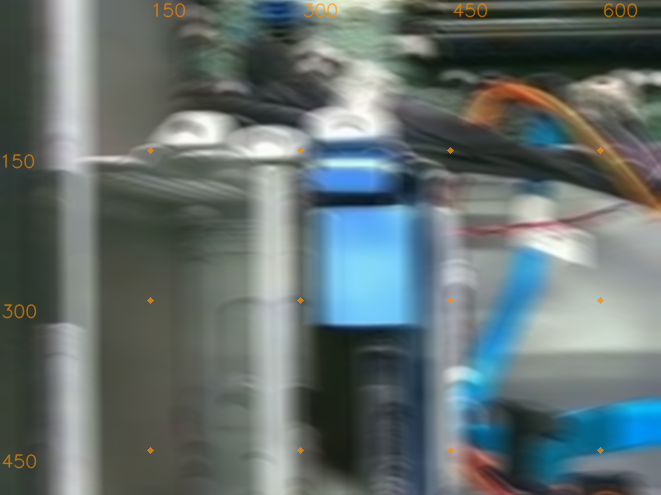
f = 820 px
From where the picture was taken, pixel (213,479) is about 33.7 cm away.
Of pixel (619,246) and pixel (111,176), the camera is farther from pixel (619,246).
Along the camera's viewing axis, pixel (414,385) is 18.6 cm out.
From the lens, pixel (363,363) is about 18.3 cm away.
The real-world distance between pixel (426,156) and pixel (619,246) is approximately 11.4 cm.
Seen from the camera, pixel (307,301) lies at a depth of 18.3 cm.
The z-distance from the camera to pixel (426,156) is 25.9 cm.
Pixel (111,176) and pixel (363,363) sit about 8.0 cm from each other.
